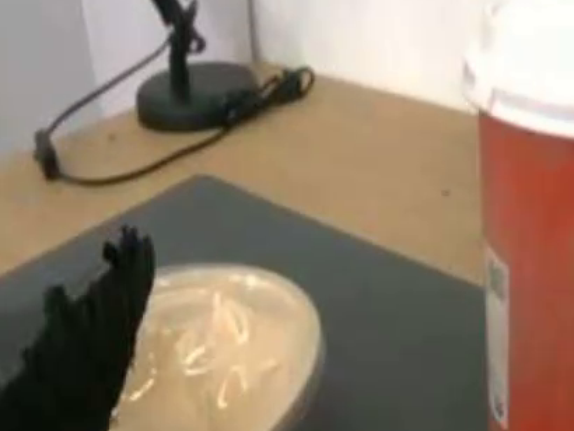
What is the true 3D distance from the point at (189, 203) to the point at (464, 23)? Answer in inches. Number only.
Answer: 13.2
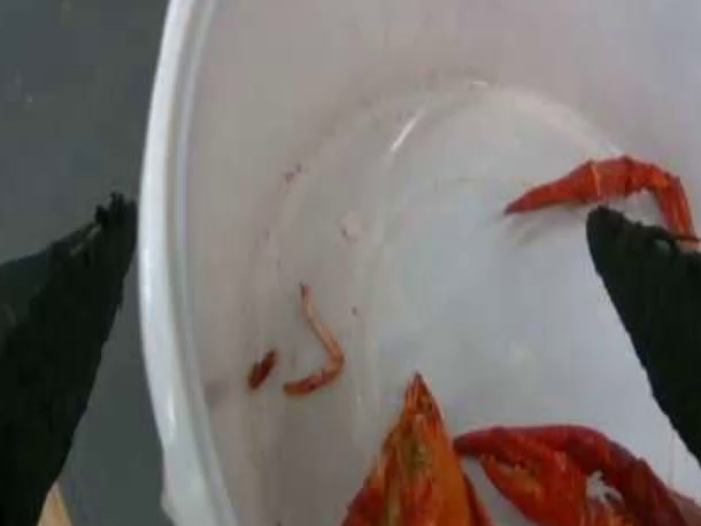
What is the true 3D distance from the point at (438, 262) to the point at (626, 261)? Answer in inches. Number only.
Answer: 3.9
